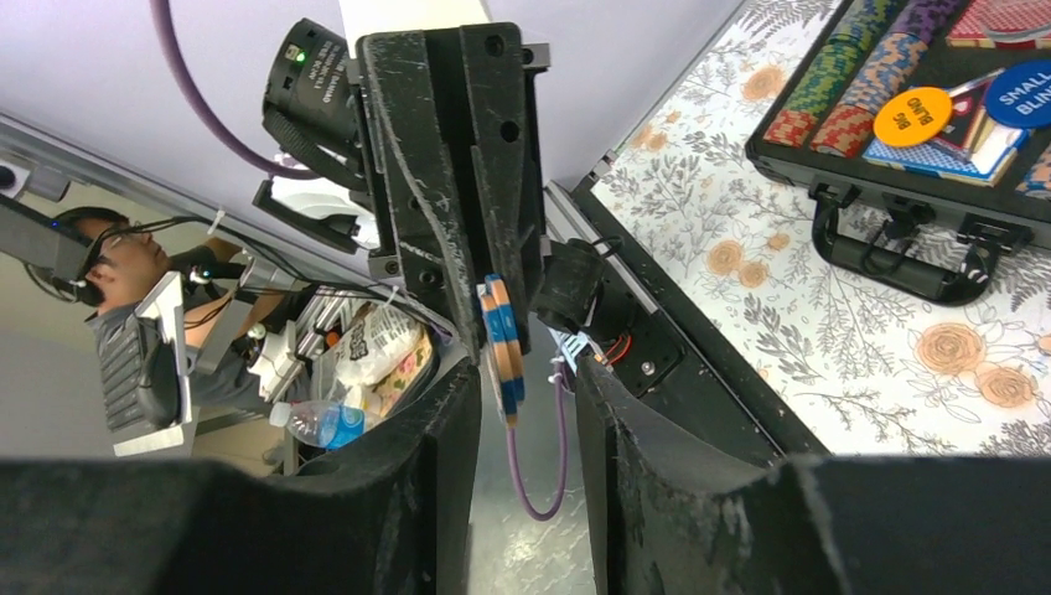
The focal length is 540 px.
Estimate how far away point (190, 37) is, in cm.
58.8
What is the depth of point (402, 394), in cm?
90.2
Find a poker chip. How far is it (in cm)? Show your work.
Position in the image: (844, 130)
Endpoints: (831, 154), (857, 108)
Size in the image = √((857 - 831)² + (154 - 108)²) = 53 px
Physical size ≈ 4.2 cm
Depth = focal length × physical size / size in the image = 540 × 4.2 / 53 = 42.8 cm
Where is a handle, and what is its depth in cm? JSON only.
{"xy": [951, 288], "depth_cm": 38.6}
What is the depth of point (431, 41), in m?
0.19
